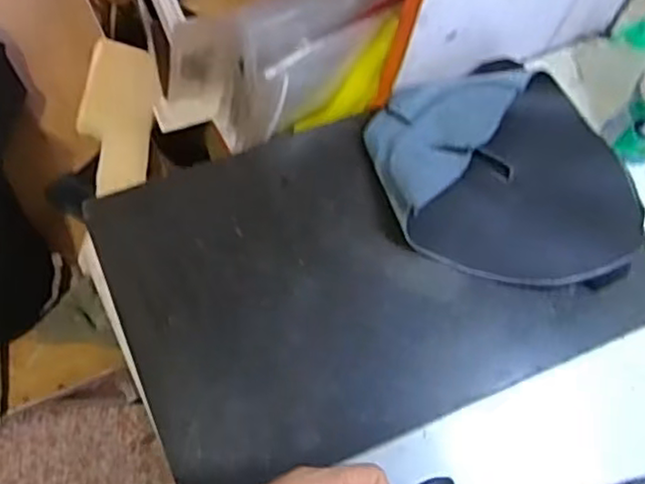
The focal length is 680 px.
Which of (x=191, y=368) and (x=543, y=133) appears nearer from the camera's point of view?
(x=191, y=368)

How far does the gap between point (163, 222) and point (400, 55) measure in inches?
8.99

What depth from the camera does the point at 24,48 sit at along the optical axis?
0.905 metres

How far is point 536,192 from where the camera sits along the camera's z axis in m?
0.554

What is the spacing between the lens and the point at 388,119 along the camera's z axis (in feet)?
1.843

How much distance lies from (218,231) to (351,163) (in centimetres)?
12.7

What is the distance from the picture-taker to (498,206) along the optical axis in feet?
1.805

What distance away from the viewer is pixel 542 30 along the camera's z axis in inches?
24.93

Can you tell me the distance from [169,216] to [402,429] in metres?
0.231

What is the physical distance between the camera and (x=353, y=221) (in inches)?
21.03

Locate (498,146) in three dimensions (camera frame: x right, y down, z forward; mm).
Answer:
(138, -76, 567)

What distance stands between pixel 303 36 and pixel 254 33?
40 millimetres

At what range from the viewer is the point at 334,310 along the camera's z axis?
0.504 meters

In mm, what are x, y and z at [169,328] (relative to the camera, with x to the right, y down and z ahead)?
(-112, 63, 486)

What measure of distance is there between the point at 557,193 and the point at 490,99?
0.293ft

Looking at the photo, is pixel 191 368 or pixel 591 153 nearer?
pixel 191 368

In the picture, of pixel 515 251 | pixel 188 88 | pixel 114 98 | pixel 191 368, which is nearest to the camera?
pixel 191 368

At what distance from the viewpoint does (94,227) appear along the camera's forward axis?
51.2 cm

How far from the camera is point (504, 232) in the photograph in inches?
21.25

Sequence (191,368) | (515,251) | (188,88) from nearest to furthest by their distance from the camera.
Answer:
1. (191,368)
2. (515,251)
3. (188,88)

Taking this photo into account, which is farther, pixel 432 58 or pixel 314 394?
pixel 432 58

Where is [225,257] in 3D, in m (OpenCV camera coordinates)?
(-0.075, 0.013, 0.514)

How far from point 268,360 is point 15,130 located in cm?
55.1
